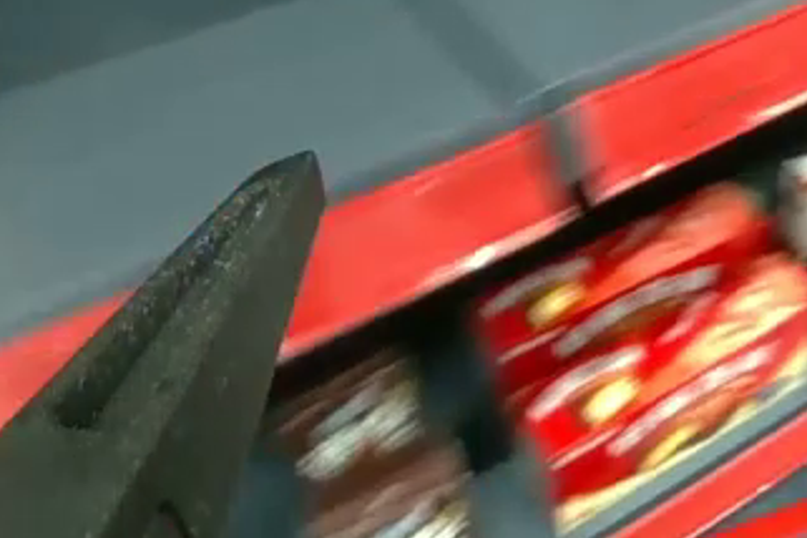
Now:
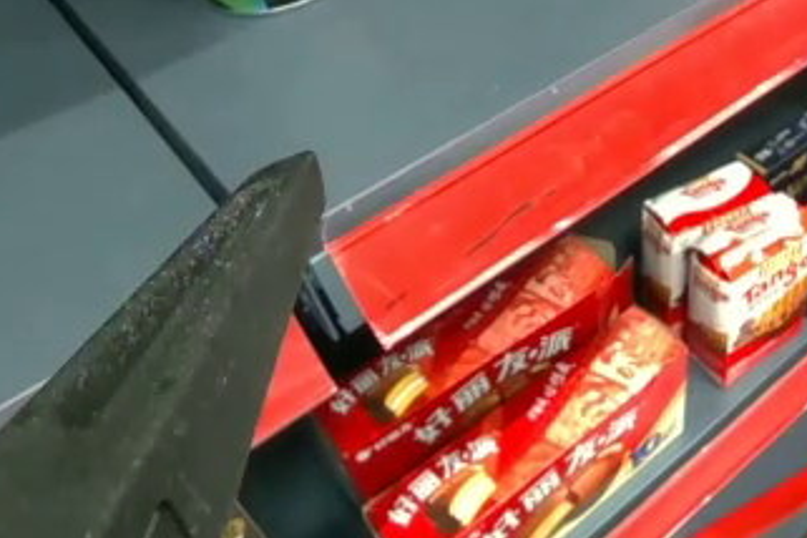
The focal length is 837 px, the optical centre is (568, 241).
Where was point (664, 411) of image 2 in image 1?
[790, 357]
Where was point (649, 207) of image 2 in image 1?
[793, 167]
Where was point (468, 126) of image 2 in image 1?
[689, 22]
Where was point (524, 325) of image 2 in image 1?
[670, 257]
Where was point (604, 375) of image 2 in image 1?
[743, 309]
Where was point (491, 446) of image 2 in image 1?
[632, 357]
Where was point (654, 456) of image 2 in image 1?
[773, 402]
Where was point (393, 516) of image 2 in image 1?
[537, 406]
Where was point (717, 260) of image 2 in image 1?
out of view
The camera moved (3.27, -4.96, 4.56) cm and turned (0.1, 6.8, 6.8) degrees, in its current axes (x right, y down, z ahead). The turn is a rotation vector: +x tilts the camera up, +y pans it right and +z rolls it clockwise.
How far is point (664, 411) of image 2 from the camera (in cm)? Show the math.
Same point in image 1: (790, 357)
Lens distortion: small
Without the rotation = (790, 357) rotated by (-0.1, -6.8, -6.8) degrees = (699, 335)
Disparity in y = 335 − 411 = -76 px
Pixels from centre = 335 − 241 = 94 px
Depth = (focal length × move down − pixels from centre × move ahead) ÷ disparity = (837 × (-4.96) − 94 × 4.56) ÷ (-76) = (-4151.52 − 428.64) ÷ (-76) = -4580.16 ÷ (-76) = 60.3 cm
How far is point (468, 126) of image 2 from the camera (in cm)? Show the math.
Same point in image 1: (689, 22)
Lens distortion: small
Without the rotation = (689, 22) rotated by (-0.1, -6.8, -6.8) degrees = (563, 19)
Disparity in y = 19 − 126 = -107 px
Pixels from centre = 19 − 241 = -222 px
Depth = (focal length × move down − pixels from centre × move ahead) ÷ disparity = (837 × (-4.96) − (-222) × 4.56) ÷ (-107) = (-4151.52 − (-1012.32)) ÷ (-107) = -3139.2 ÷ (-107) = 29.3 cm
